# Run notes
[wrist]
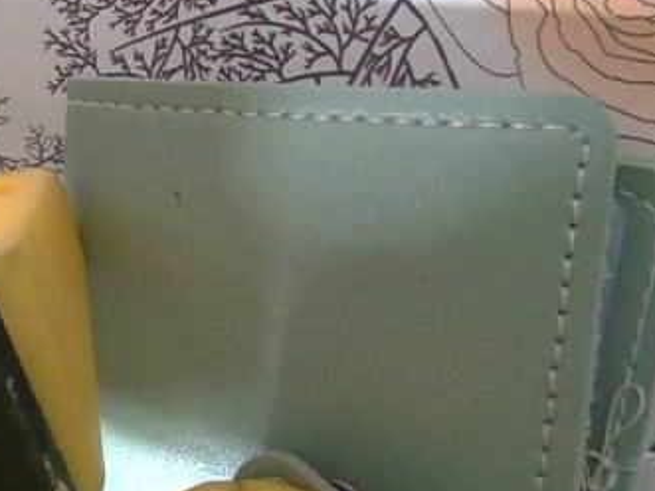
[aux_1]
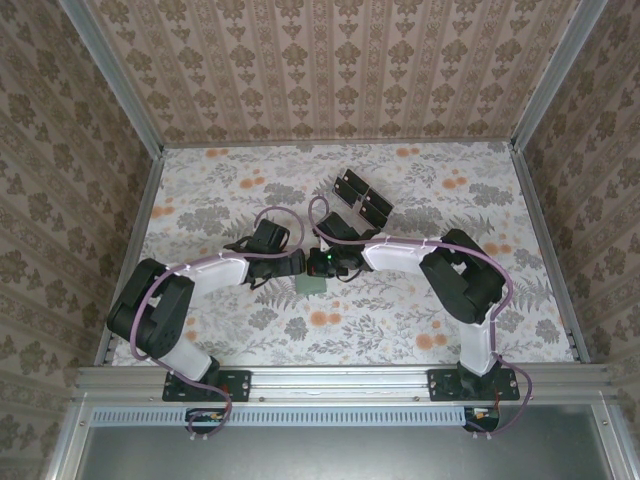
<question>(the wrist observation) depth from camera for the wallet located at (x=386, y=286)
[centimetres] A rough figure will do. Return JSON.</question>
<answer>{"value_cm": 8}</answer>
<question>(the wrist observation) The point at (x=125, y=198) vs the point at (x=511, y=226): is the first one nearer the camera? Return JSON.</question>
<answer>{"value": false}</answer>
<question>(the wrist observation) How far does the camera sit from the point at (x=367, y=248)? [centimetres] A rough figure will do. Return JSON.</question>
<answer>{"value_cm": 8}</answer>
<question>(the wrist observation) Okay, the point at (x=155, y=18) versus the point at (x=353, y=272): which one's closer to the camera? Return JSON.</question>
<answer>{"value": "point at (x=353, y=272)"}</answer>
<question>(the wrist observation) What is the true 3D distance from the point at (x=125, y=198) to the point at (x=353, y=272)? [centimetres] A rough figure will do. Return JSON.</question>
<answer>{"value_cm": 3}</answer>
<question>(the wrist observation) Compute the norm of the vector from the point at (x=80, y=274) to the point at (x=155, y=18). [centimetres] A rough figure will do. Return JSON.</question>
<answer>{"value_cm": 4}</answer>
